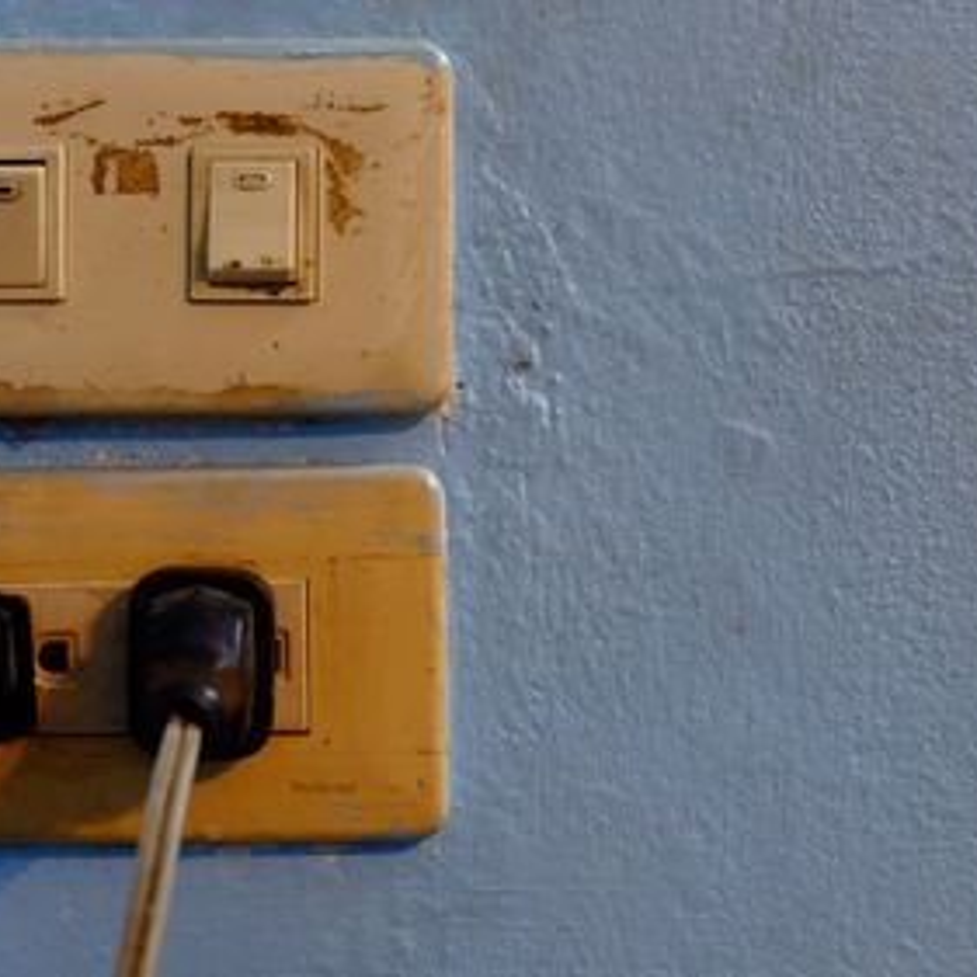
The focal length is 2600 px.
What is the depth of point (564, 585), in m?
0.50
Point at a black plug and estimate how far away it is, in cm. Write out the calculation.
Pixel: (203, 658)
Endpoints: (189, 568), (217, 759)
Apparent size = √((217 − 189)² + (759 − 568)²) = 193 px
True size ≈ 3.5 cm
Depth = focal length × true size ÷ apparent size = 2600 × 3.5 ÷ 193 = 47.2 cm
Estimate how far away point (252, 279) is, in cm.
48.2
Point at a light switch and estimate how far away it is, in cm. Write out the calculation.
Pixel: (255, 224)
Endpoints: (252, 300), (259, 147)
Apparent size = √((259 − 252)² + (300 − 147)²) = 153 px
True size ≈ 2.8 cm
Depth = focal length × true size ÷ apparent size = 2600 × 2.8 ÷ 153 = 47.6 cm
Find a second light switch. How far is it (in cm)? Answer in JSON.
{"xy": [1, 227], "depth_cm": 48.2}
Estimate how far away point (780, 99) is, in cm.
49.4
